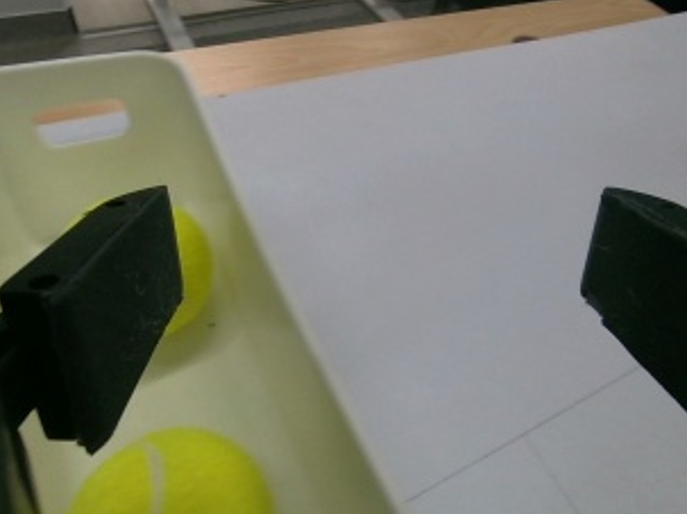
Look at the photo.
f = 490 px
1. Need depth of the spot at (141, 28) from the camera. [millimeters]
1648 mm
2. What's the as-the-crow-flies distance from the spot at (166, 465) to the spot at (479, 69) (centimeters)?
40 cm
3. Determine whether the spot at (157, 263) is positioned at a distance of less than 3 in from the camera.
Nope
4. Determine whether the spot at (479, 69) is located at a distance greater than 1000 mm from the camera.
Nope
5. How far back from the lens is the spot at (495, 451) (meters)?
0.23 m
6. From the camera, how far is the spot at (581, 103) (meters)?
0.42 m
